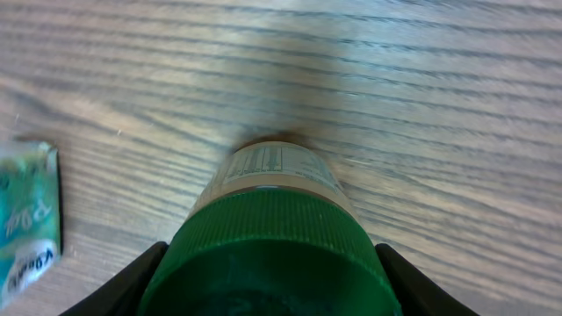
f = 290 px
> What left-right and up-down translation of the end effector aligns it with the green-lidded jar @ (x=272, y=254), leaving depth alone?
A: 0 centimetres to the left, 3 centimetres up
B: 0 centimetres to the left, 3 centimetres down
A
